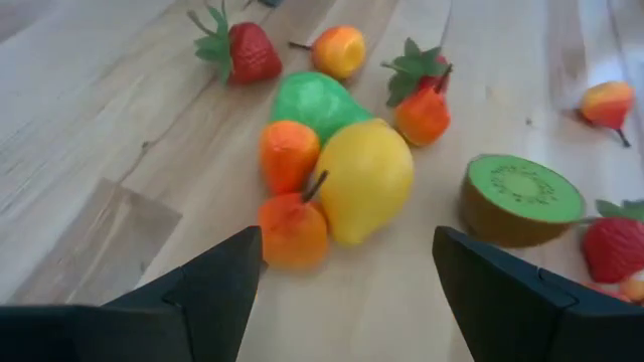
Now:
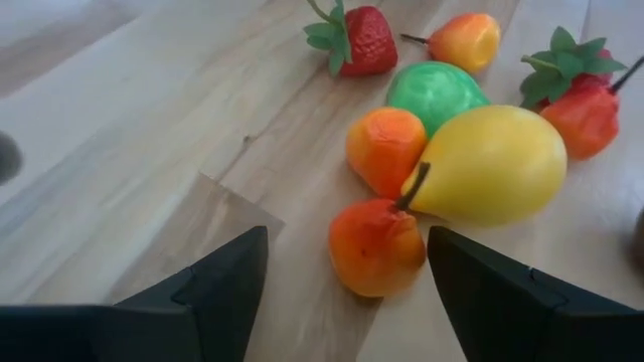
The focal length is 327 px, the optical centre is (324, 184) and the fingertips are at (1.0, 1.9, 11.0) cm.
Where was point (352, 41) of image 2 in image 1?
[234, 55]
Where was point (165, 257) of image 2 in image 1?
[70, 257]
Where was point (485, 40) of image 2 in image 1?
[350, 50]
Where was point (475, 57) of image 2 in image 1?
[343, 65]
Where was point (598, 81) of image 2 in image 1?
[433, 83]
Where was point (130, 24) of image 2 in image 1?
[24, 33]
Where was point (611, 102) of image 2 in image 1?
[438, 99]
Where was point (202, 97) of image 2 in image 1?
[100, 107]
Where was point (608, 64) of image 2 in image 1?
[441, 68]
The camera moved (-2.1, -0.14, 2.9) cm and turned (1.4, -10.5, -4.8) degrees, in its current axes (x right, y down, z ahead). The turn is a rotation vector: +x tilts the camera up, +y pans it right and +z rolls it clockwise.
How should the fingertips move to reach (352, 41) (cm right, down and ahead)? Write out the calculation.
In image 1: (234, 55)
Lens distortion: small
Without the rotation = (234, 55) rotated by (-1.4, 10.5, 4.8) degrees = (307, 63)
Parallax in x = 307 - 352 = -45 px
Pixels from centre = 307 - 324 = -17 px
Depth = (focal length * move right - pixels from centre * move ahead) / parallax = (327 * (-2.1) - (-17) * 2.9) / (-45) = (-686.7 - (-49.3)) / (-45) = -637.4 / (-45) = 14.2 cm
Right of the camera = (x - centre x) * depth / focal length = (352 - 324) * 14.2 / 327 = 1.2 cm
Down from the camera = (y - centre y) * depth / focal length = (41 - 184) * 14.2 / 327 = -6.2 cm
Offset = (right, down, depth) - fingertips = (1.2, -6.2, 14.2) - (1.0, 1.9, 11.0) = (0.2, -8.1, 3.2) cm
Between the fingers? no
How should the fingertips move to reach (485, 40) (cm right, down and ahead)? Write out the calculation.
In image 1: (350, 50)
Lens distortion: small
Without the rotation = (350, 50) rotated by (-1.4, 10.5, 4.8) degrees = (423, 60)
Parallax in x = 423 - 485 = -62 px
Pixels from centre = 423 - 324 = 99 px
Depth = (focal length * move right - pixels from centre * move ahead) / parallax = (327 * (-2.1) - 99 * 2.9) / (-62) = (-686.7 - 287.1) / (-62) = -973.8 / (-62) = 15.7 cm
Right of the camera = (x - centre x) * depth / focal length = (485 - 324) * 15.7 / 327 = 7.7 cm
Down from the camera = (y - centre y) * depth / focal length = (40 - 184) * 15.7 / 327 = -6.9 cm
Offset = (right, down, depth) - fingertips = (7.7, -6.9, 15.7) - (1.0, 1.9, 11.0) = (6.7, -8.8, 4.7) cm
Between the fingers? no
